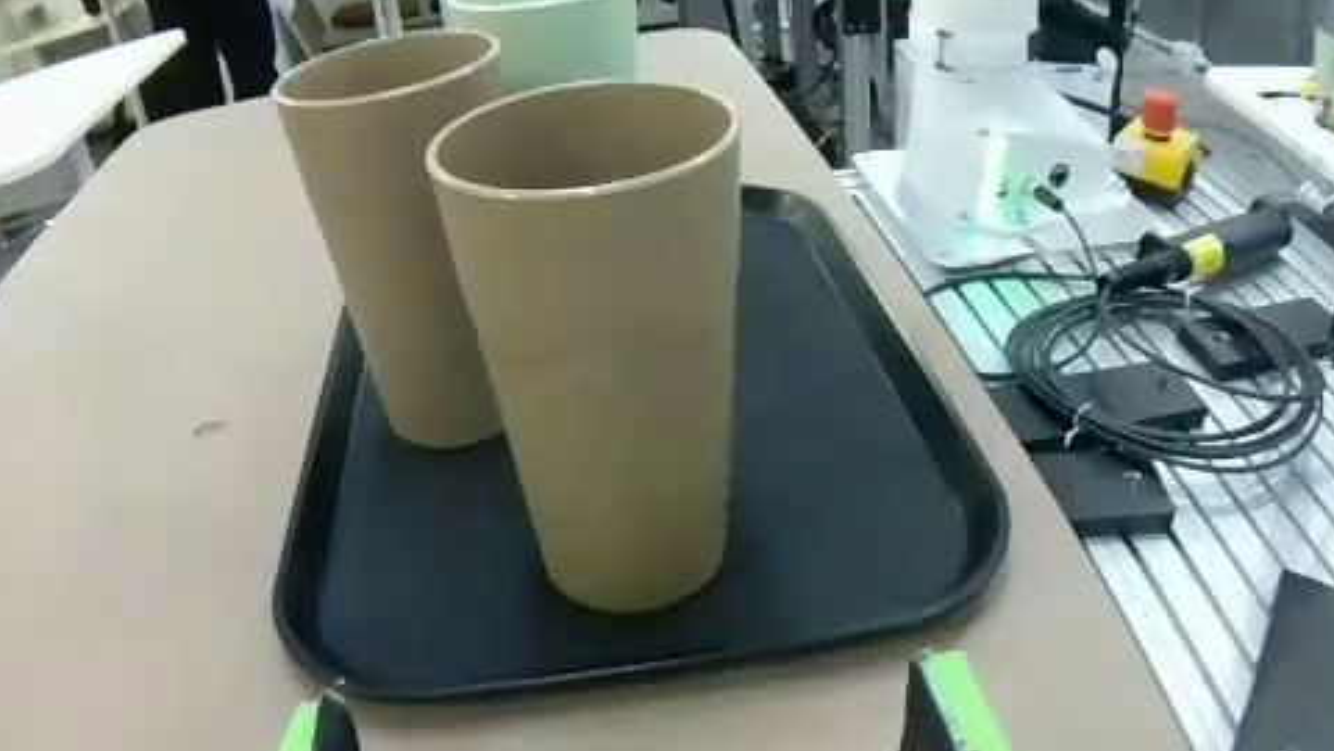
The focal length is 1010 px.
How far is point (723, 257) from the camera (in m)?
0.265
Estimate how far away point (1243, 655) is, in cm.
43.3
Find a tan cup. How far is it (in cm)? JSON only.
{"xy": [587, 198], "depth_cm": 23.5}
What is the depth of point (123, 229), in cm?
70.4
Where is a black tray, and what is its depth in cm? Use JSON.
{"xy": [415, 596], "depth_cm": 35.6}
